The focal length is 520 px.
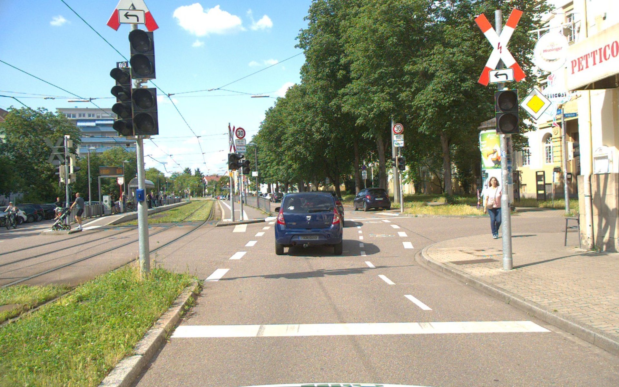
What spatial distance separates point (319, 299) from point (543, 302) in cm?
308

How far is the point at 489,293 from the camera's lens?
8.05m

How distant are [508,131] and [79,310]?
28598mm

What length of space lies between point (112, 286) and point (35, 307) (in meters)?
1.07

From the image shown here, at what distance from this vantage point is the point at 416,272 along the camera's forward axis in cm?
1019

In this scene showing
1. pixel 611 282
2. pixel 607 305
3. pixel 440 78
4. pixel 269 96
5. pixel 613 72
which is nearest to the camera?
pixel 607 305

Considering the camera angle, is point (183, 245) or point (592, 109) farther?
point (183, 245)

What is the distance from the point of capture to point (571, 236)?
47.9ft

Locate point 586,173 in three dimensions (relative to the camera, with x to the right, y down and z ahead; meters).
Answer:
(5.84, -0.36, 11.17)

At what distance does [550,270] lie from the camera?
29.3 ft

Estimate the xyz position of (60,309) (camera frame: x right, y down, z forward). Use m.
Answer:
(-3.23, 1.44, 6.61)

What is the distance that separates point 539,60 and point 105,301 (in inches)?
408

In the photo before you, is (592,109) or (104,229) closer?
(592,109)

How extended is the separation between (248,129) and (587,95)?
63.3 feet

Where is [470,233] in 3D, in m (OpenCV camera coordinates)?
(5.23, 1.40, 17.46)

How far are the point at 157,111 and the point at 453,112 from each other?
2135 cm

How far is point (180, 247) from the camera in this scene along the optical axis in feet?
49.1

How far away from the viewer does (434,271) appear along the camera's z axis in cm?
1022

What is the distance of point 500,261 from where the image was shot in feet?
33.3

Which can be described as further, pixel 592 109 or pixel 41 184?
pixel 41 184

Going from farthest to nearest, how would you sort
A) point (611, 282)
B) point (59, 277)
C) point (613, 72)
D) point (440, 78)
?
point (440, 78), point (59, 277), point (613, 72), point (611, 282)

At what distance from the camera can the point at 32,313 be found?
20.9 ft

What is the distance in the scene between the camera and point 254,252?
44.0 feet
